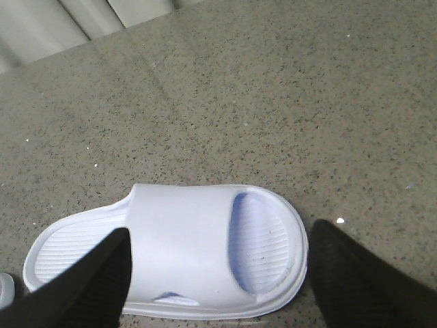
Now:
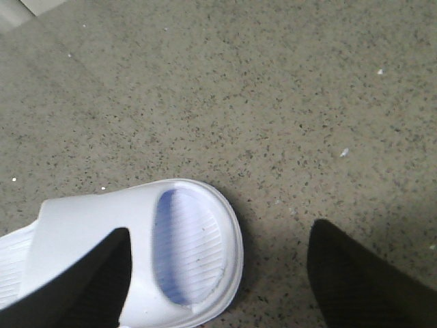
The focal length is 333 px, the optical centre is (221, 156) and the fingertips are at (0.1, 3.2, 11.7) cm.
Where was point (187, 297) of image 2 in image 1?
[252, 288]
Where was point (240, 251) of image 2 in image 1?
[305, 256]
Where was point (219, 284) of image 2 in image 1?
[284, 280]
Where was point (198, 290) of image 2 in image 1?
[262, 283]
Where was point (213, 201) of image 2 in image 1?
[283, 209]
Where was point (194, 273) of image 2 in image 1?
[259, 269]
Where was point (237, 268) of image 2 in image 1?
[302, 269]
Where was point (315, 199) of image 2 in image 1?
[377, 224]
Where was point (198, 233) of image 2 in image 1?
[264, 235]
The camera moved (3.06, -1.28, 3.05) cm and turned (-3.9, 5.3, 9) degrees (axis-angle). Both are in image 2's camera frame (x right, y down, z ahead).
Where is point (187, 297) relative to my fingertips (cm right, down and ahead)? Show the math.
Same point in image 1: (252, 288)
Lens distortion: small
With the camera's turn undone = (252, 288) rotated by (3.9, -5.3, -9) degrees = (239, 258)
Parallax in x = 239 − 187 = 52 px
Pixels from centre = 239 − 221 = 18 px
Depth = (focal length × move right − pixels from centre × move ahead) ÷ parallax = (333 × 3.06 − 18 × 3.05) ÷ 52 = (1018.98 − 54.9) ÷ 52 = 964.08 ÷ 52 = 18.5 cm
Right of the camera = (x − centre x) × depth ÷ focal length = (187 − 221) × 18.5 ÷ 333 = -1.9 cm
Down from the camera = (y − centre y) × depth ÷ focal length = (297 − 156) × 18.5 ÷ 333 = 7.8 cm
Offset = (right, down, depth) − fingertips = (-1.9, 7.8, 18.5) − (0.1, 3.2, 11.7) = (-2.0, 4.6, 6.8) cm
Is that point where the fingertips would close? no
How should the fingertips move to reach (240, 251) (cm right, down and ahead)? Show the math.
Same point in image 1: (305, 256)
Lens distortion: small
With the camera's turn undone = (305, 256) rotated by (3.9, -5.3, -9) degrees = (284, 219)
Parallax in x = 284 − 240 = 44 px
Pixels from centre = 284 − 221 = 63 px
Depth = (focal length × move right − pixels from centre × move ahead) ÷ parallax = (333 × 3.06 − 63 × 3.05) ÷ 44 = (1018.98 − 192.15) ÷ 44 = 826.83 ÷ 44 = 18.8 cm
Right of the camera = (x − centre x) × depth ÷ focal length = (240 − 221) × 18.8 ÷ 333 = 1.1 cm
Down from the camera = (y − centre y) × depth ÷ focal length = (251 − 156) × 18.8 ÷ 333 = 5.4 cm
Offset = (right, down, depth) − fingertips = (1.1, 5.4, 18.8) − (0.1, 3.2, 11.7) = (1.0, 2.2, 7.1) cm
Is that point where the fingertips would close? no
